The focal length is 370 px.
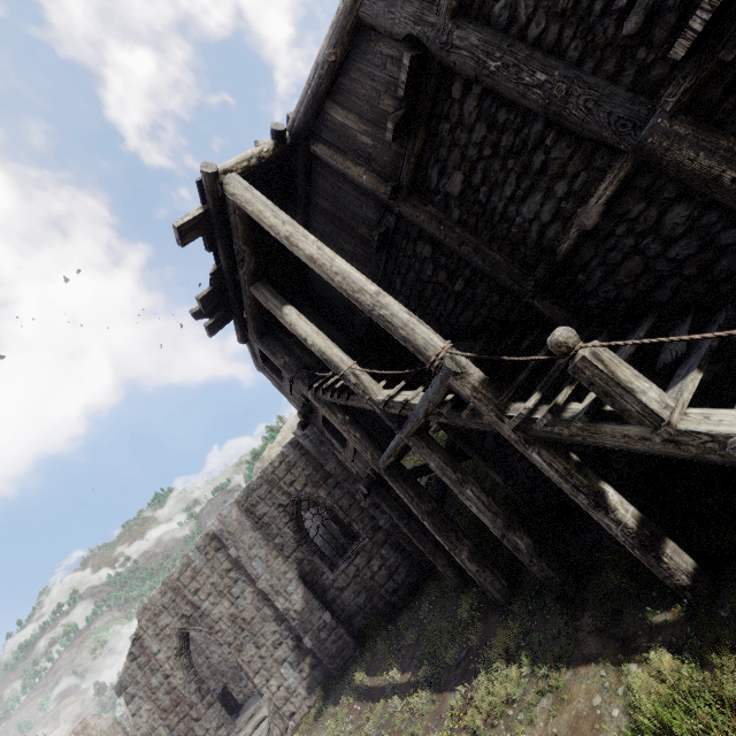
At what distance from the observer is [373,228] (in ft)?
25.4

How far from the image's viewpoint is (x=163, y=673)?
14.4 metres

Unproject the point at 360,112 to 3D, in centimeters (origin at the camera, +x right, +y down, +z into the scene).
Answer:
(-13, -444, 638)

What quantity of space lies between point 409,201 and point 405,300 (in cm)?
227

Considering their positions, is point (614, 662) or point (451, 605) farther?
point (451, 605)

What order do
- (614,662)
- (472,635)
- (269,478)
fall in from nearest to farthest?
(614,662) < (472,635) < (269,478)

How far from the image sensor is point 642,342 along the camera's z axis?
3.15m

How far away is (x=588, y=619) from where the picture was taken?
5.32 metres

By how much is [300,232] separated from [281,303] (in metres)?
2.36

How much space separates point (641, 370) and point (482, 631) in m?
6.54

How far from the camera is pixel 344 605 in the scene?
14.0 meters

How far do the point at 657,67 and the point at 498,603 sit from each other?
919cm

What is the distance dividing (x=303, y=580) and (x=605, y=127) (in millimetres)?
15771

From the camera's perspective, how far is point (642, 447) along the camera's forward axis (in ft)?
11.7

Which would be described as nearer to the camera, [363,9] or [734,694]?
[734,694]

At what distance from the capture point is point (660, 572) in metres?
4.21

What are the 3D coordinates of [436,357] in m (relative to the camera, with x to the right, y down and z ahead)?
(0.93, -0.15, 5.03)

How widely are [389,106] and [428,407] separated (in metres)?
4.89

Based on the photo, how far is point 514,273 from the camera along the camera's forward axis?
19.3 ft

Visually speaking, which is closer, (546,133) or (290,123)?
(546,133)

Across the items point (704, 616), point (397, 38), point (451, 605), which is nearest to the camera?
point (704, 616)

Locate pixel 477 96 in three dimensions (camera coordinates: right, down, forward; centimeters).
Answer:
(146, -361, 488)

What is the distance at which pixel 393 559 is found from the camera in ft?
46.3
